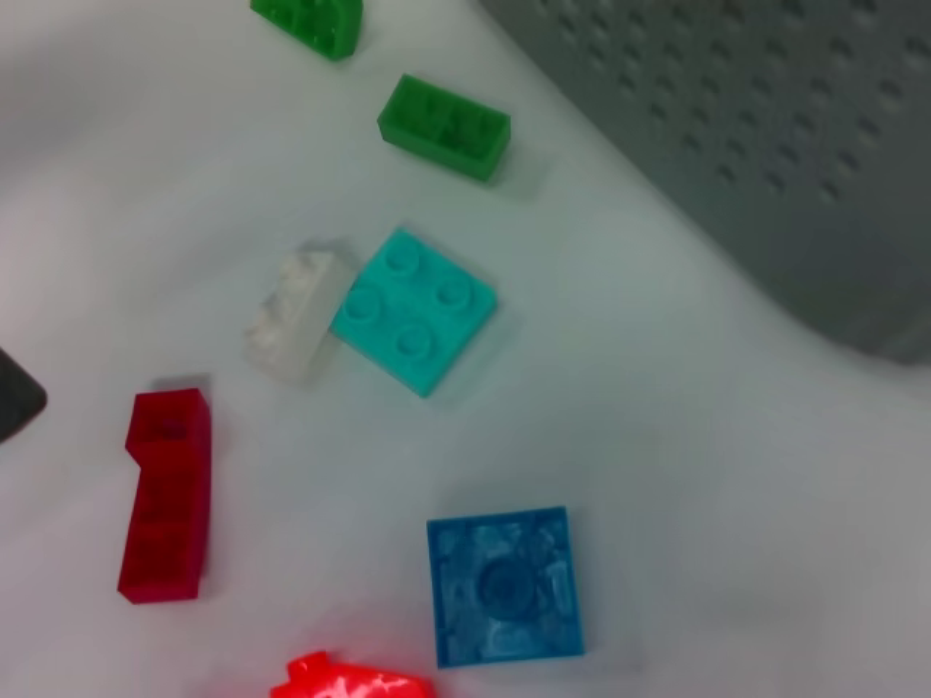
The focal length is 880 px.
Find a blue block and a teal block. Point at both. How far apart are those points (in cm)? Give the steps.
Blue block: pixel (504, 586), depth ≈ 19.4 cm
Teal block: pixel (415, 310), depth ≈ 21.9 cm
Gap in the image plane ≈ 6.5 cm
Depth gap = 21.9 − 19.4 = 2.5 cm
Straight-line distance = √(gap in the image plane² + depth gap²) = √(6.5² + 2.5²) = 7.0 cm
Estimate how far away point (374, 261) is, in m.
0.223
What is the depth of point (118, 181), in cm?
24.6
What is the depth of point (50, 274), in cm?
23.9
